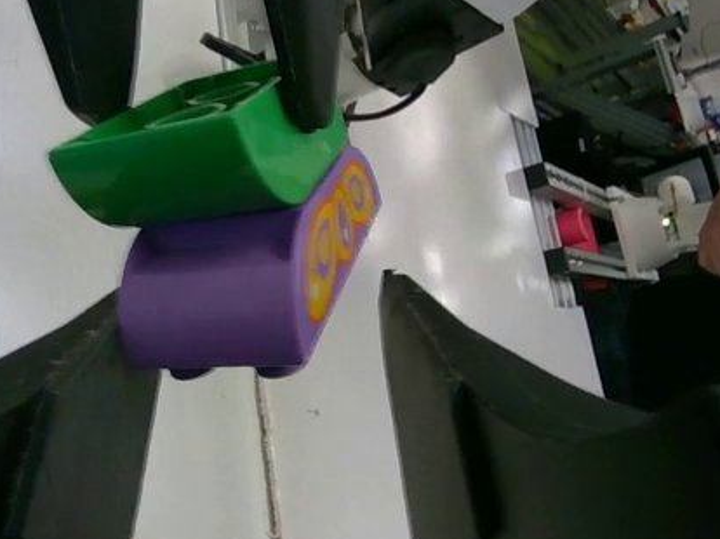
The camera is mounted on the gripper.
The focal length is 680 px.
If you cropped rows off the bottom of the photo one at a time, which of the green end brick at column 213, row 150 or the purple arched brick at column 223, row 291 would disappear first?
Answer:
The purple arched brick
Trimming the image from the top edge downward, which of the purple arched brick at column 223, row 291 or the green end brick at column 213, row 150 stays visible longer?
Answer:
The purple arched brick
